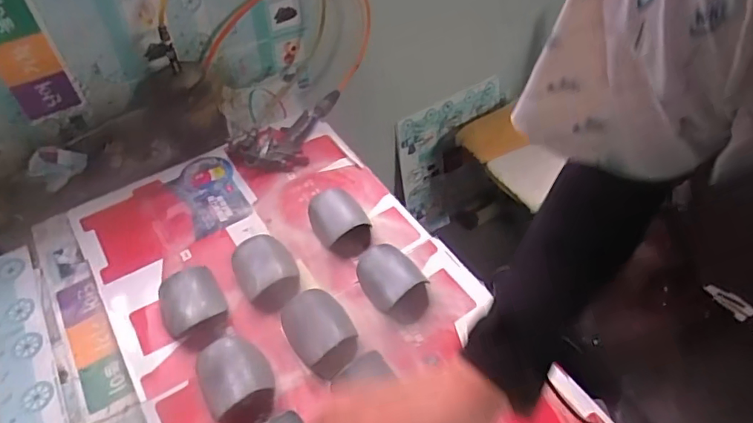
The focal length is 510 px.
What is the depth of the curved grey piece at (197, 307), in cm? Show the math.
Edge pixels: (161, 317), (220, 288)
Actual span ≈ 9.4 cm
Span in the image = √((220 − 161)² + (317 − 288)²) = 66 px
Depth = focal length × actual span / span in the image = 510 × 9.4 / 66 = 72.6 cm
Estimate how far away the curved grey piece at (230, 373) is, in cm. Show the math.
Edge pixels: (235, 334), (235, 422)
Actual span ≈ 11.2 cm
Span in the image = 422 − 334 = 88 px
Depth = focal length × actual span / span in the image = 510 × 11.2 / 88 = 64.9 cm
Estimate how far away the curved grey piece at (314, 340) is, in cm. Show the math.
Edge pixels: (293, 297), (346, 365)
Actual span ≈ 11.6 cm
Span in the image = √((346 − 293)² + (365 − 297)²) = 86 px
Depth = focal length × actual span / span in the image = 510 × 11.6 / 86 = 68.8 cm
